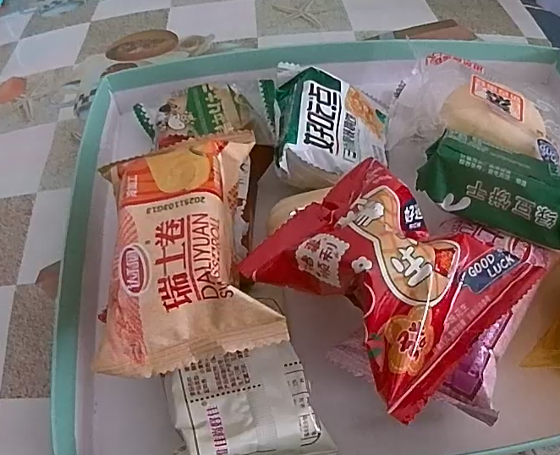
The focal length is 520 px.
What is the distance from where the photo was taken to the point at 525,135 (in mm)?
230

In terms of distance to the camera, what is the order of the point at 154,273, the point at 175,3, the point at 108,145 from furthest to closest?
the point at 175,3, the point at 108,145, the point at 154,273

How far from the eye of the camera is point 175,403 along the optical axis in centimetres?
18.0

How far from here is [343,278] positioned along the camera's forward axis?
15.8 cm

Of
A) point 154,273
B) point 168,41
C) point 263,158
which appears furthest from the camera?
point 168,41

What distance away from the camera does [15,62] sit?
36.9cm

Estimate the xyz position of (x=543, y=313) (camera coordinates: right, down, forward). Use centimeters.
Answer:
(12.1, 3.5, 21.5)

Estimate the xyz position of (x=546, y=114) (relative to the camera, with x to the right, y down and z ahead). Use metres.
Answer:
(0.139, -0.064, 0.246)

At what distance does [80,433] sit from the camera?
191 millimetres

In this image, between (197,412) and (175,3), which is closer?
(197,412)

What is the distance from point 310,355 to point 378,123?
127mm

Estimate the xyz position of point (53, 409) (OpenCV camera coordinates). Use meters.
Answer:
(-0.086, 0.067, 0.175)

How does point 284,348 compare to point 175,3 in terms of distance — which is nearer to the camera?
point 284,348

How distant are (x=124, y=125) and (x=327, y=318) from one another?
166mm

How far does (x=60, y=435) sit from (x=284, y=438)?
8.6cm

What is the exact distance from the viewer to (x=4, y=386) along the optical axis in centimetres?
21.3

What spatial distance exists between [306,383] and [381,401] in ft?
0.113

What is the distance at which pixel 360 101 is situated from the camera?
0.266 metres

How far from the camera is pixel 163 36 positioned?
365 millimetres

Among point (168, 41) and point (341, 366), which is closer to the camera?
point (341, 366)

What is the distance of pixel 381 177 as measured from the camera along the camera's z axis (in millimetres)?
189

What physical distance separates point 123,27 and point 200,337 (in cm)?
30.6
